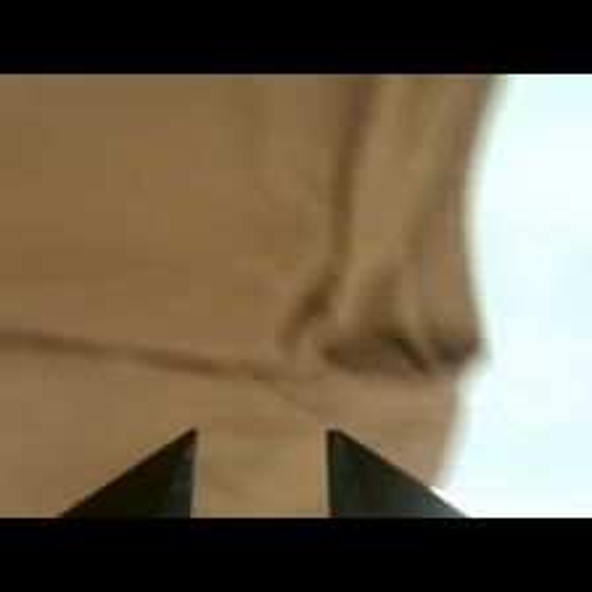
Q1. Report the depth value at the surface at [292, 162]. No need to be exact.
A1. 9 inches or so.

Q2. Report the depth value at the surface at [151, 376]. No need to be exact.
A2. 11 inches or so.

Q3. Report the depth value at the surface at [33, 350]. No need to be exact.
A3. 11 inches or so.

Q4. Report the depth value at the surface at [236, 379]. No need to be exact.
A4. 11 inches or so.

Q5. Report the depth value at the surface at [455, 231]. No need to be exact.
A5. 10 inches or so.

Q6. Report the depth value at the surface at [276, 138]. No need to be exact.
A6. 9 inches or so.

